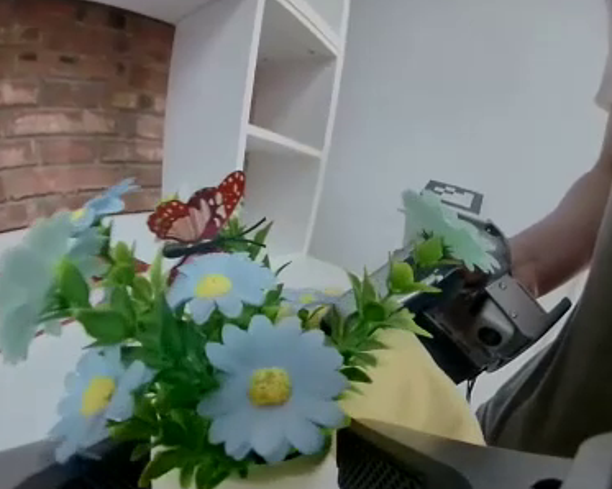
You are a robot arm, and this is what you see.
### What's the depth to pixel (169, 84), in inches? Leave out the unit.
17.5

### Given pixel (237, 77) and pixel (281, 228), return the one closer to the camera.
pixel (237, 77)

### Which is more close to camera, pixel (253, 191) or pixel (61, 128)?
pixel (61, 128)

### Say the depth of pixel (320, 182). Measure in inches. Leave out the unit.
24.7

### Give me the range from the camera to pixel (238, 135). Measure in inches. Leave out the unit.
14.8

